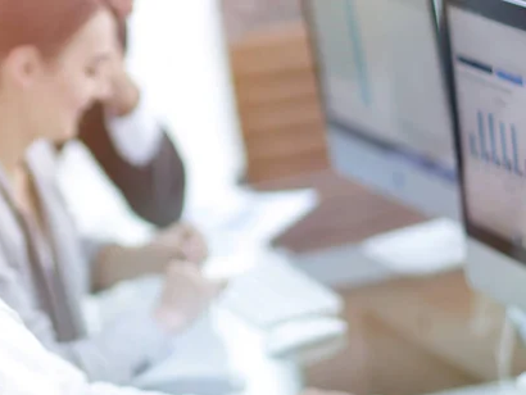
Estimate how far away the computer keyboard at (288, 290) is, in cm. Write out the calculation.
Endpoints: (259, 258), (338, 313)
Actual size ≈ 13.7 cm
Size in the image = √((338 − 259)² + (313 − 258)²) = 96 px
Focal length ≈ 1950 px
Depth = focal length × actual size / size in the image = 1950 × 13.7 / 96 = 278.3 cm
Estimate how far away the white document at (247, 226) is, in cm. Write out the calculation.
Endpoints: (208, 249), (316, 191)
Actual size ≈ 19.7 cm
Size in the image = √((316 − 208)² + (249 − 191)²) = 123 px
Depth = focal length × actual size / size in the image = 1950 × 19.7 / 123 = 312.3 cm
